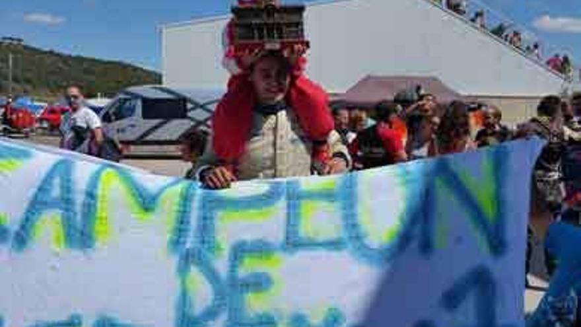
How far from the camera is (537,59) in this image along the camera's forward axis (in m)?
36.5

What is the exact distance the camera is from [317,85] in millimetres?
3854

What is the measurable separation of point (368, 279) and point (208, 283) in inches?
23.8

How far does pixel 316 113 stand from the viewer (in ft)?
12.2

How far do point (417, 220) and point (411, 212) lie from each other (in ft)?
0.13

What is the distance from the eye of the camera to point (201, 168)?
370cm

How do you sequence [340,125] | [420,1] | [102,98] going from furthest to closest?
1. [102,98]
2. [420,1]
3. [340,125]

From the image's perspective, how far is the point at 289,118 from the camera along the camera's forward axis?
377 cm

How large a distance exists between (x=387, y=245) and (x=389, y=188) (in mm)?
221

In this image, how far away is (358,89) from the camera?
31.2m

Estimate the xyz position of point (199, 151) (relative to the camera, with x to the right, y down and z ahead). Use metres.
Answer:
(-0.64, -0.08, 6.35)

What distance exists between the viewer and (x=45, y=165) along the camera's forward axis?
3514mm

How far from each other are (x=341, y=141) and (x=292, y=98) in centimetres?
40

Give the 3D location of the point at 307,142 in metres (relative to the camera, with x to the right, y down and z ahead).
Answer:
(0.07, -0.09, 3.79)

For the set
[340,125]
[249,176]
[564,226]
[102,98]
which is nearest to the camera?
[564,226]

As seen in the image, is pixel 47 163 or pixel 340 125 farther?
pixel 340 125

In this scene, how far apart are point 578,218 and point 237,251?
138 cm

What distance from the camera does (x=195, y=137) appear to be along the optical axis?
6.51 m

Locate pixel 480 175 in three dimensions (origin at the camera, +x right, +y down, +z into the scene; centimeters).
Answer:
(72, 5, 344)

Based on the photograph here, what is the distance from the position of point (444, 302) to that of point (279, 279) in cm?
62

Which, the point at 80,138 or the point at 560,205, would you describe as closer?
the point at 560,205

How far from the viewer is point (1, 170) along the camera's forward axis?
11.5ft

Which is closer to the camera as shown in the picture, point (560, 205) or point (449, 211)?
point (449, 211)
